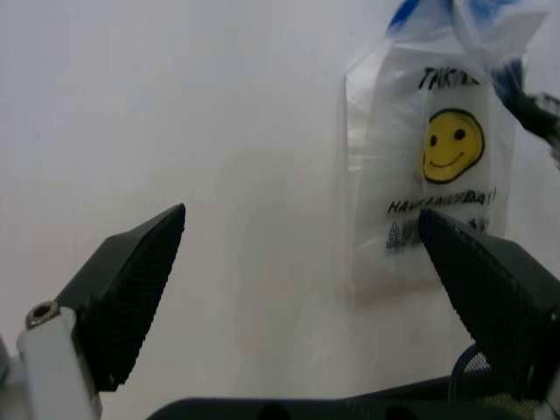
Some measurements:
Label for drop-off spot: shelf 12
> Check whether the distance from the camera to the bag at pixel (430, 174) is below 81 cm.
yep
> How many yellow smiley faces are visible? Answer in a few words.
One smiley face
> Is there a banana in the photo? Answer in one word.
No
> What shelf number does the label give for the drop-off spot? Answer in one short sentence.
The label gives shelf 12.
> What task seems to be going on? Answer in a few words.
Handling a plastic bag
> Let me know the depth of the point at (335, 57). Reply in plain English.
Looks like 42.9 cm.
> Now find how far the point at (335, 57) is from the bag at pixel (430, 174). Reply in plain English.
The distance is about 20.8 cm.
